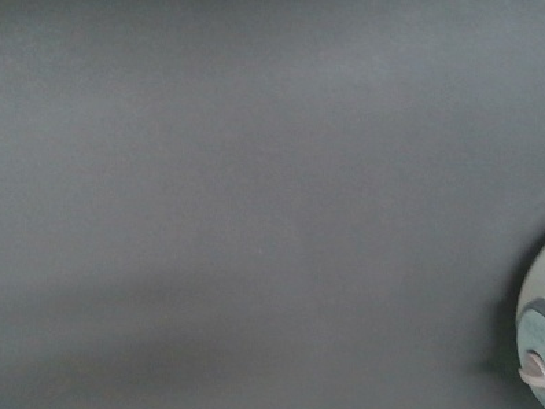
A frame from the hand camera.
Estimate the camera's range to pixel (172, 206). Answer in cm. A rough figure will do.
Roughly 54 cm.
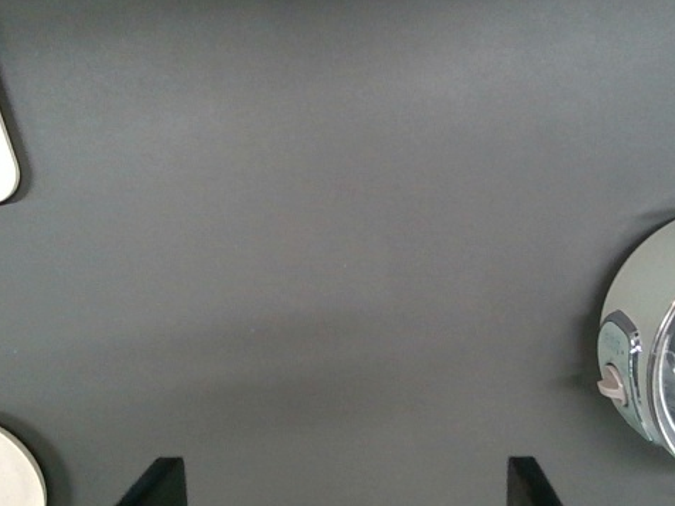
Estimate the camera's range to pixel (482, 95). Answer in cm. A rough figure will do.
Roughly 52 cm.
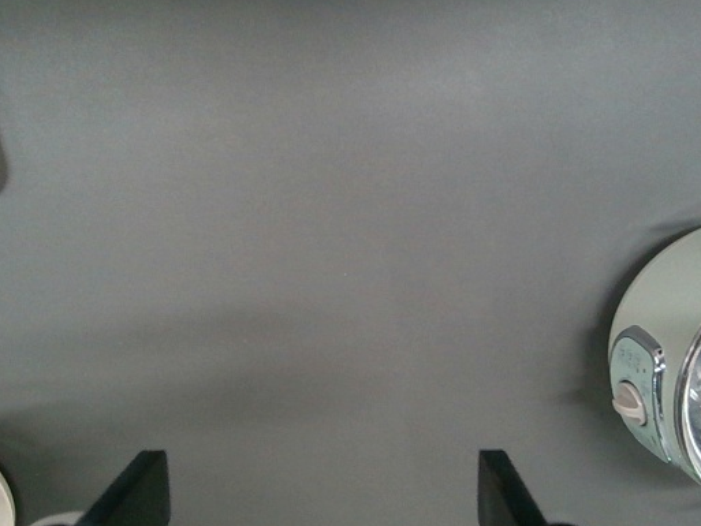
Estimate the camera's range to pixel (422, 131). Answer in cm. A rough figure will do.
Roughly 50 cm.
